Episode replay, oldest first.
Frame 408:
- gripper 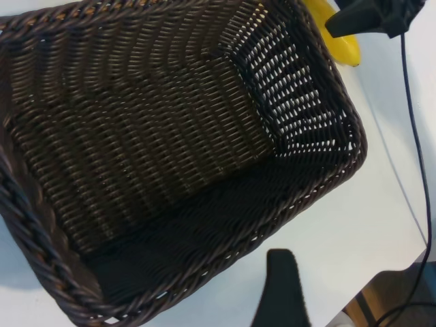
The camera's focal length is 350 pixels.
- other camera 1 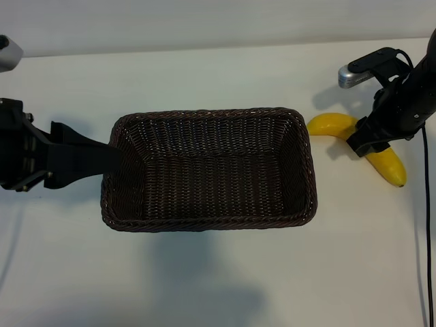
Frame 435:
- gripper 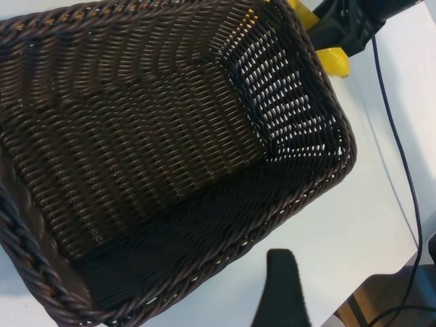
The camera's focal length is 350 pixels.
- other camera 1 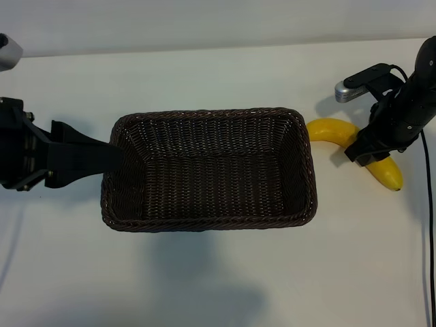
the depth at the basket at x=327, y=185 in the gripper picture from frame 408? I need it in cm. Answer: 30.5 centimeters.
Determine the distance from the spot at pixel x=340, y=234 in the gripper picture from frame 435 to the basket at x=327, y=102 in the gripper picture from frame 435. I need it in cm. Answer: 17.5 centimeters.
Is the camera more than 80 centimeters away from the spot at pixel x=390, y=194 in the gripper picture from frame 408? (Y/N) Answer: N.
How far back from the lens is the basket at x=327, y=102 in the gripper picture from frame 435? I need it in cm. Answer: 33.2 centimeters.
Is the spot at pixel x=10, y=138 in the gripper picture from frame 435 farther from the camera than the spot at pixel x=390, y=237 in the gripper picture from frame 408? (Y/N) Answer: N.
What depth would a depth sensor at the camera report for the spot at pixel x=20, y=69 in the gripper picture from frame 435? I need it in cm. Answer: 26.0 centimeters.
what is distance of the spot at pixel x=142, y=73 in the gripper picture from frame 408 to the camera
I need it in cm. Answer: 34.1 centimeters.
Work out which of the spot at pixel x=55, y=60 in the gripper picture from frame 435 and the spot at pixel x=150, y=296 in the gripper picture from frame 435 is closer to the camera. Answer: The spot at pixel x=150, y=296 in the gripper picture from frame 435.
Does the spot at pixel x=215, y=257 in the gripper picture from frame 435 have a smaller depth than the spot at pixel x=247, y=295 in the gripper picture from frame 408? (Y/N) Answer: Y.
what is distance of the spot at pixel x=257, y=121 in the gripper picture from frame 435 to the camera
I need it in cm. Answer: 39.4 centimeters.
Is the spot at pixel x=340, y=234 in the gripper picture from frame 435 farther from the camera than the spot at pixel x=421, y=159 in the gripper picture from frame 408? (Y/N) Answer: N.
